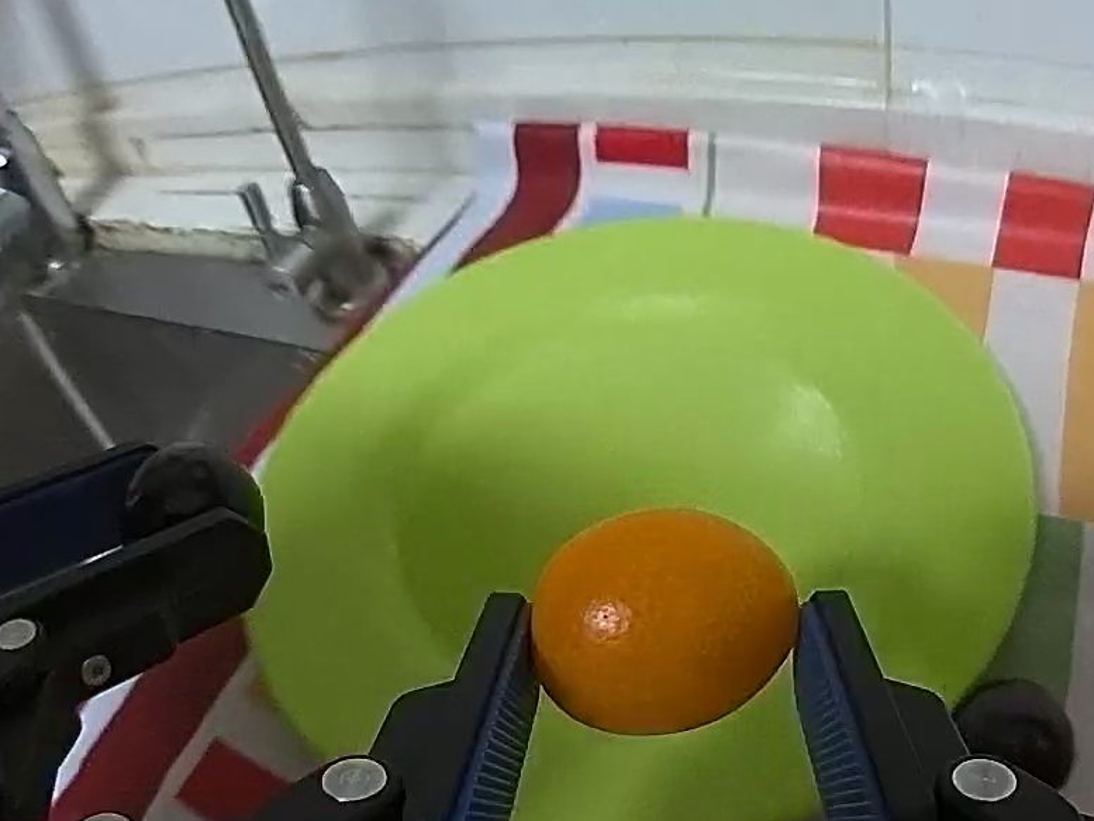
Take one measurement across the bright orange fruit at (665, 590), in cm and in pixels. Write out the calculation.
True span ≈ 3.2 cm
Edges: (665, 509), (665, 735)
Span in the image = 735 - 509 = 226 px
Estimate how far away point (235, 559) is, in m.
0.132
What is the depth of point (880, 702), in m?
0.091
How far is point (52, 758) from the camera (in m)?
0.080
